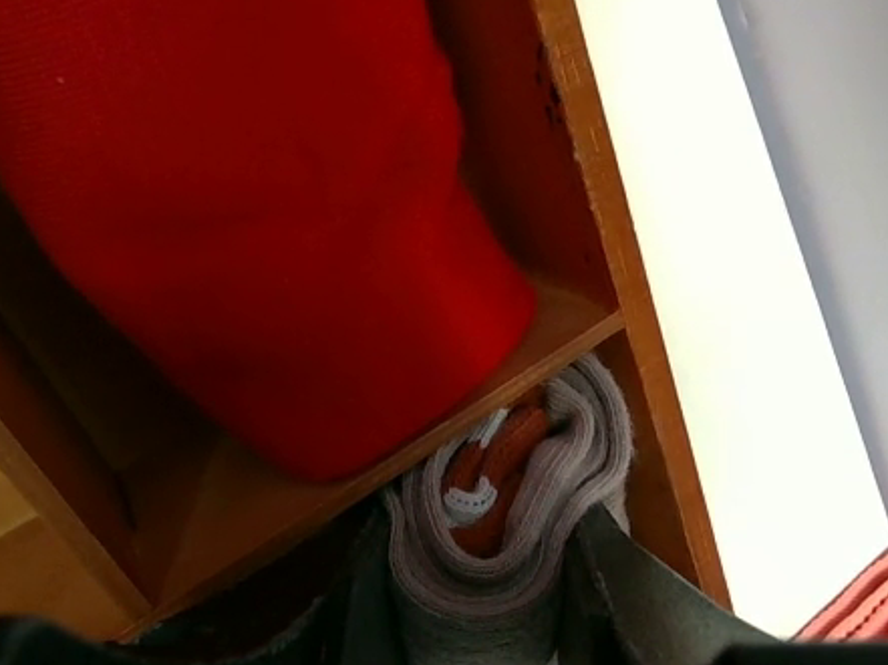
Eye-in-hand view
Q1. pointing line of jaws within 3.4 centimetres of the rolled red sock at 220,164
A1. no

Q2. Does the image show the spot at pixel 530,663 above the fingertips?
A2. no

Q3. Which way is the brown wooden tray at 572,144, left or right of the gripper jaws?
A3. right

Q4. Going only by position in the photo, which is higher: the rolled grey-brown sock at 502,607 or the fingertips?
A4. the fingertips

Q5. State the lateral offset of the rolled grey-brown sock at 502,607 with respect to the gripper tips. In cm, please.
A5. right 0.4

